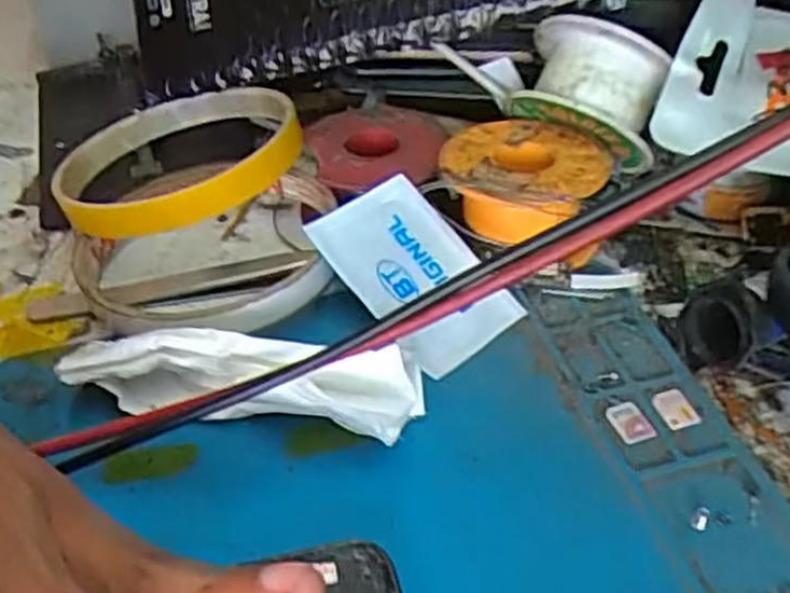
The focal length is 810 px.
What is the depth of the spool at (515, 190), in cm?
26.5
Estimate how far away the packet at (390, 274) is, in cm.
24.3
